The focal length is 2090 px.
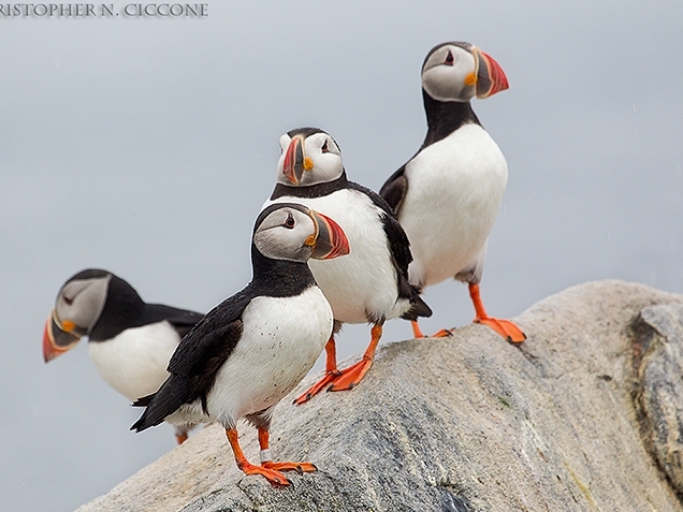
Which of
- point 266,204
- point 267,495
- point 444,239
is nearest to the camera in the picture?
point 267,495

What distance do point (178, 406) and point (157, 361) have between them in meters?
6.08

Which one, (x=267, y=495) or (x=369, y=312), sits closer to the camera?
(x=267, y=495)

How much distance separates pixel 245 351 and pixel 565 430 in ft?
13.6

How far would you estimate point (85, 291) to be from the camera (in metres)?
14.9

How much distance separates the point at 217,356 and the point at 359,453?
0.91 meters

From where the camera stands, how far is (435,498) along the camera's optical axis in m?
8.61

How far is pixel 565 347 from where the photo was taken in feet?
42.2

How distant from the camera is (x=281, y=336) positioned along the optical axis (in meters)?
7.57

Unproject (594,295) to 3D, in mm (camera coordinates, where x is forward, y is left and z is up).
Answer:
(14230, -1718, -270)

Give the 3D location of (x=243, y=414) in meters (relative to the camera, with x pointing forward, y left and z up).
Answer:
(7.90, 0.37, -0.60)

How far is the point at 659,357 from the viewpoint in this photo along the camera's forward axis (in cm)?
1311

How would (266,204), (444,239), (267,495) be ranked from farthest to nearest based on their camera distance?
(444,239), (266,204), (267,495)

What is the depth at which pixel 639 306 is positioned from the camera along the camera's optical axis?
1418cm

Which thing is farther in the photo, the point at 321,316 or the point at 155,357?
the point at 155,357

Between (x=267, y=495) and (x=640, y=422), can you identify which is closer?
(x=267, y=495)

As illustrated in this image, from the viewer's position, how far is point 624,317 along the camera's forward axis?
549 inches

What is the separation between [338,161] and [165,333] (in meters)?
4.64

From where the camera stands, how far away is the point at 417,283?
12308mm

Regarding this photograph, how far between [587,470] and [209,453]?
2068 millimetres

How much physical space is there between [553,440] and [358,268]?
6.01ft

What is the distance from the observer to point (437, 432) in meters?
9.26

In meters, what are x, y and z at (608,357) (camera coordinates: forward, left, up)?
(13.18, -1.68, -0.64)
